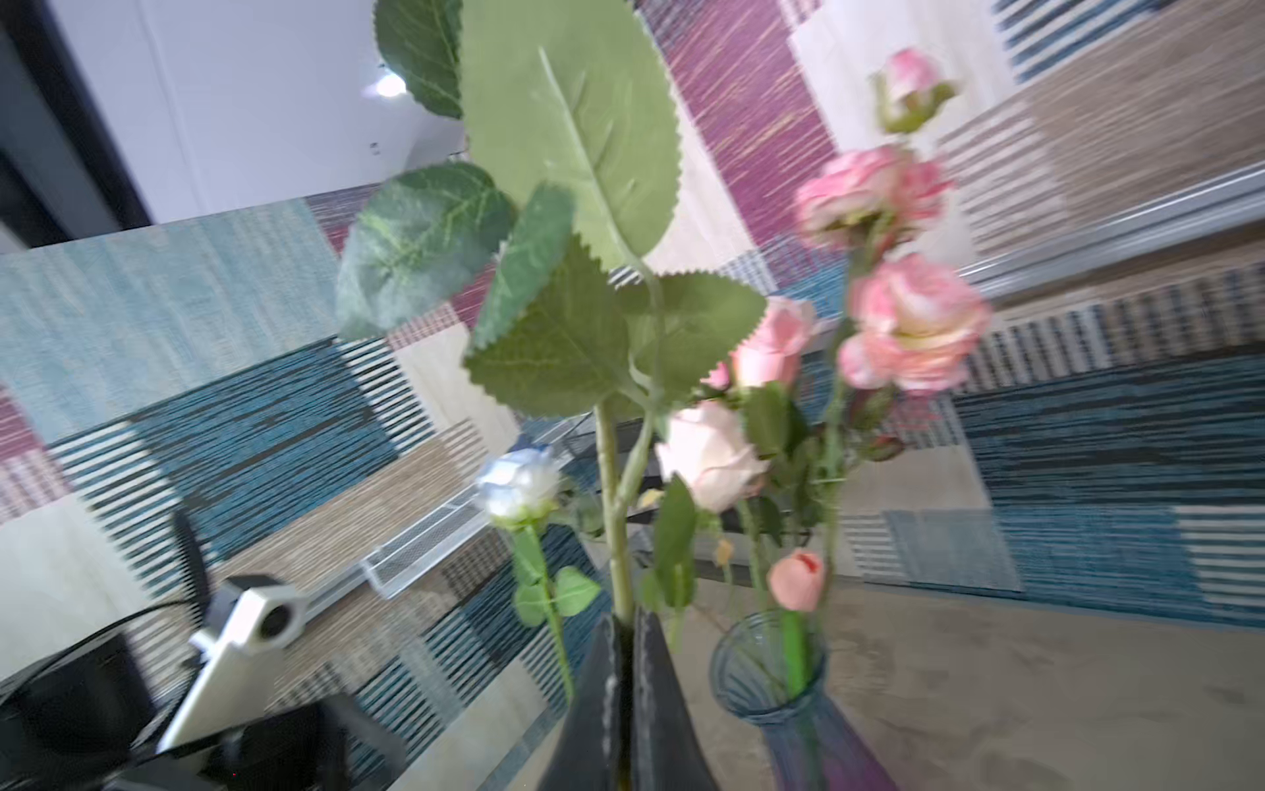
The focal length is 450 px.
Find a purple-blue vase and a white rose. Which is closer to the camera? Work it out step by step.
Purple-blue vase: pixel (819, 751), depth ≈ 34.9 cm
White rose: pixel (709, 454), depth ≈ 25.6 cm
Comparison: 25.6 < 34.9
Closer to the camera: white rose
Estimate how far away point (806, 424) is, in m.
0.313
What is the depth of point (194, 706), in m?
0.263
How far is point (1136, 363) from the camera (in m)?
0.404
